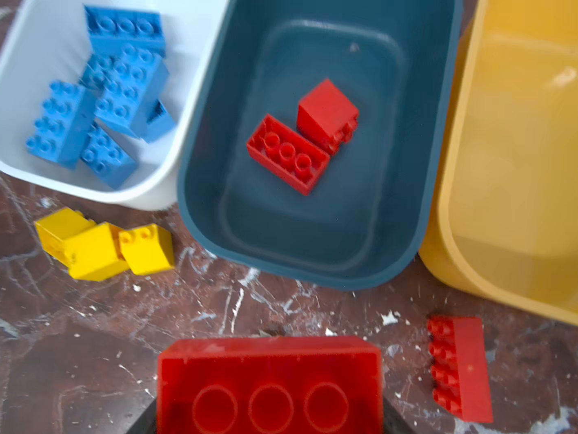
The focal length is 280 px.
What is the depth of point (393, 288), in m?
0.230
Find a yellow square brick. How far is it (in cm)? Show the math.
Location: (65, 223)
Edge pixels: (46, 251), (73, 210)
Apparent size = sqrt((73 - 46)^2 + (251 - 210)^2) = 49 px
Physical size ≈ 4.1 cm
Distance = focal length * physical size / apparent size = 280 * 4.1 / 49 = 23.4 cm
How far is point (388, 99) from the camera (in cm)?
25.1
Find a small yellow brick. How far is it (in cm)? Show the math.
Location: (147, 247)
Edge pixels: (142, 227), (153, 273)
Apparent size = sqrt((153 - 142)^2 + (273 - 227)^2) = 47 px
Physical size ≈ 3.7 cm
Distance = focal length * physical size / apparent size = 280 * 3.7 / 47 = 22.0 cm
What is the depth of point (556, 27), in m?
0.233
